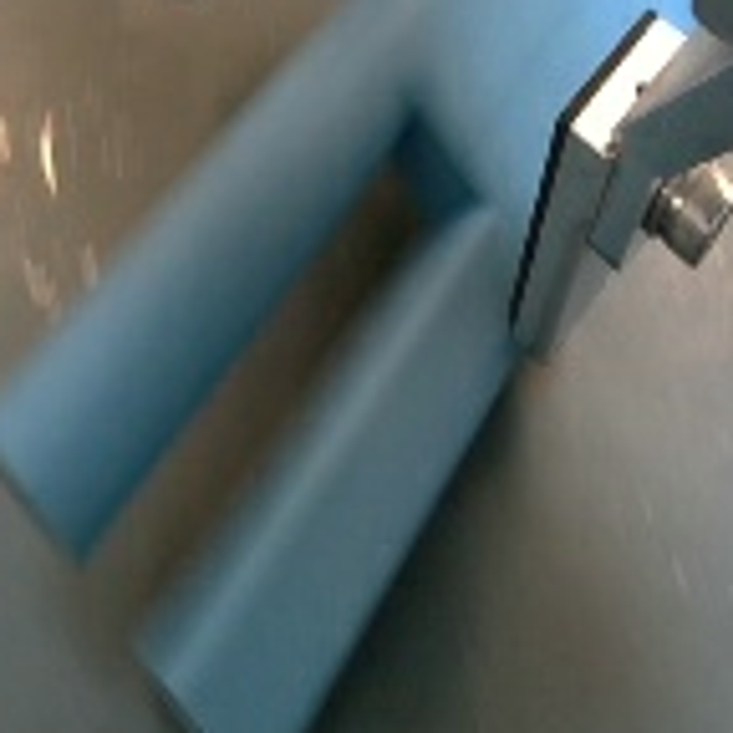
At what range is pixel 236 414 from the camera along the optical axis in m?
0.144

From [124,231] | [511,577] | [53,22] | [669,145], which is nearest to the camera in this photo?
[669,145]

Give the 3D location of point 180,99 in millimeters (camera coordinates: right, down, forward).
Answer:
(-41, -45, 172)

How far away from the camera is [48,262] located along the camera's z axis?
0.154m

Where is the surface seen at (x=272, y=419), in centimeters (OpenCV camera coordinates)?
(-1.7, 0.7, 14.3)

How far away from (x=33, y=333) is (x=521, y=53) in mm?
98

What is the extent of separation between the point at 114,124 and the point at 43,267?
0.030 meters

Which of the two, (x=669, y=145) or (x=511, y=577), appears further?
(x=511, y=577)

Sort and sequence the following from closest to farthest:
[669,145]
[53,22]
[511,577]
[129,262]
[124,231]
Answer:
1. [669,145]
2. [129,262]
3. [511,577]
4. [124,231]
5. [53,22]

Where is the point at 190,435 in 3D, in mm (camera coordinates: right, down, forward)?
(-31, 9, 142)

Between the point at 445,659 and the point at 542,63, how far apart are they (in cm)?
7.8

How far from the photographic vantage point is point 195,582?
0.115m

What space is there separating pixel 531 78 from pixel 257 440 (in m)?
0.068

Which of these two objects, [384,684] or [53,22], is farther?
[53,22]

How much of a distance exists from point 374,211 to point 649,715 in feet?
0.275

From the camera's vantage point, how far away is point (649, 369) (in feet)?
0.496

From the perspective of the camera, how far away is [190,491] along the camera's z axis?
138mm

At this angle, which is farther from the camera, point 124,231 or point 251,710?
point 124,231

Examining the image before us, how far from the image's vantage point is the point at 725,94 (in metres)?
0.085

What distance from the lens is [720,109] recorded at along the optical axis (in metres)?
0.086

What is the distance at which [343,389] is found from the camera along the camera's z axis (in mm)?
124

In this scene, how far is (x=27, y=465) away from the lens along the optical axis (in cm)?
10.5

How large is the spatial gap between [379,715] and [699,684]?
1.97 inches
